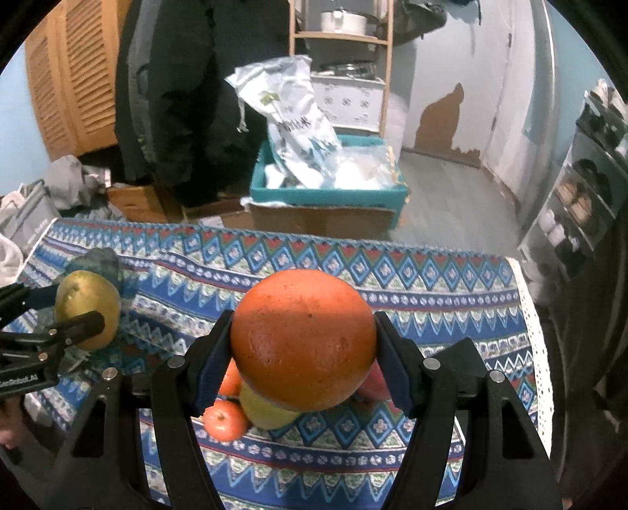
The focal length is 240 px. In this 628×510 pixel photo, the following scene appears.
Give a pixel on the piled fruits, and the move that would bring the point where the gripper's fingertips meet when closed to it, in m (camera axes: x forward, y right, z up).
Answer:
[225, 420], offset (0.046, -0.072, -0.116)

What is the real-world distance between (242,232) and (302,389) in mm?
304

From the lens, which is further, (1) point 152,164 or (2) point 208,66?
(1) point 152,164

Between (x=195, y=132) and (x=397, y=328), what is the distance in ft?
2.111

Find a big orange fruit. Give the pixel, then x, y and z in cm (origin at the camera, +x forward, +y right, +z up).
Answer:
(302, 339), at (8.1, 0.0, -3.0)

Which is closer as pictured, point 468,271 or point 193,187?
point 468,271

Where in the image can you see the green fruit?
[87, 308]

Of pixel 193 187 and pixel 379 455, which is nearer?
pixel 379 455

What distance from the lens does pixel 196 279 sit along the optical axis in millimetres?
313

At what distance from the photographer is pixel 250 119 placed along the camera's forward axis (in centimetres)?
53.2

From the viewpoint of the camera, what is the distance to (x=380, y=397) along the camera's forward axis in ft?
0.631

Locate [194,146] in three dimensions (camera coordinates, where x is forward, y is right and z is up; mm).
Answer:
(567, -298, 292)

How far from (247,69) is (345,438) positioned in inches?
25.23

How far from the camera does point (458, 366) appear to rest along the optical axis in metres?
0.230

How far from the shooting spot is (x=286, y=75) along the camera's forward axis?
472 mm

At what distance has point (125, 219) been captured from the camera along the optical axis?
2.832ft

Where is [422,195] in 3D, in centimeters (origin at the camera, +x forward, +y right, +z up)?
(110.7, 60.6, 29.7)

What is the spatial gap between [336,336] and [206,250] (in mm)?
307

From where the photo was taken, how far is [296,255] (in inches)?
13.28

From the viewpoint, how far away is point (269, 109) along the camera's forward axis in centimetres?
45.0
